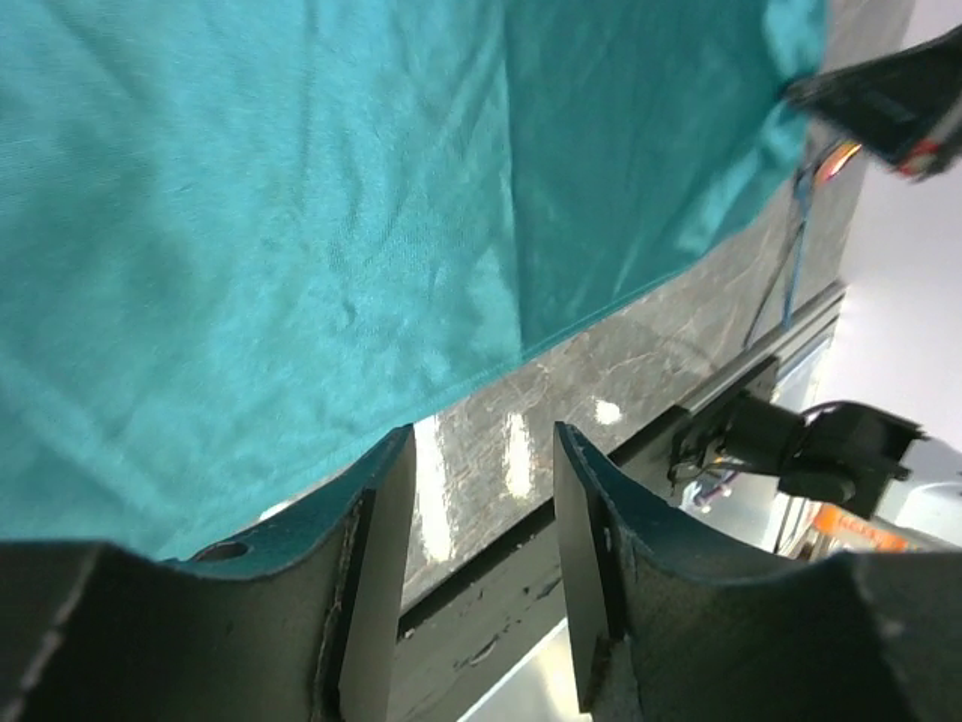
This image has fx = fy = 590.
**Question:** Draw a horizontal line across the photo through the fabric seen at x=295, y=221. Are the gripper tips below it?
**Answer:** yes

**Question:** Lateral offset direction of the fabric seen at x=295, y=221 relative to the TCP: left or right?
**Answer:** left

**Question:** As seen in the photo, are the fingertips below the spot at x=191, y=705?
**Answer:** no

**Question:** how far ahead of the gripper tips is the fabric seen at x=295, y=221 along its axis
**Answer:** 82 mm

